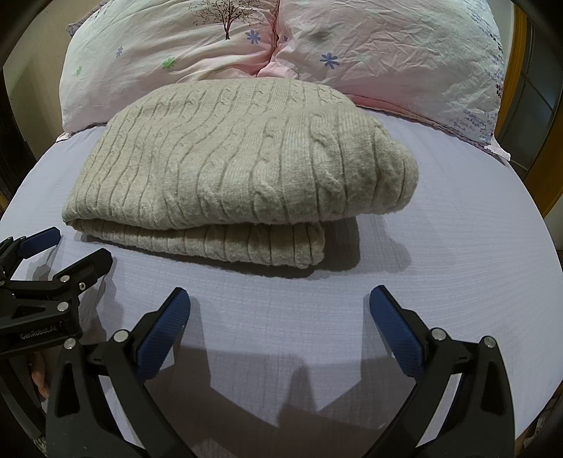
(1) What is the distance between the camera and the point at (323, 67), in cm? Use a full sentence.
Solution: The camera sees the point at (323, 67) at a depth of 25.1cm.
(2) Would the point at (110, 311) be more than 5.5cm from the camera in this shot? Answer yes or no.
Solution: Yes.
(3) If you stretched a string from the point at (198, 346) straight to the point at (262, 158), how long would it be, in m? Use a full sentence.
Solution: Between the point at (198, 346) and the point at (262, 158), the distance is 0.106m.
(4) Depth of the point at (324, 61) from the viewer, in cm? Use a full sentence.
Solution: The depth of the point at (324, 61) is 24.2cm.
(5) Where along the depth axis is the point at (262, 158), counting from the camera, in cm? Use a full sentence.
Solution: From the viewpoint of this photo, the point at (262, 158) is 9.5cm away.
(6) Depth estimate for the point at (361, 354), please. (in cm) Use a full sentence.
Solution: From the lens, the point at (361, 354) is about 10.4cm away.
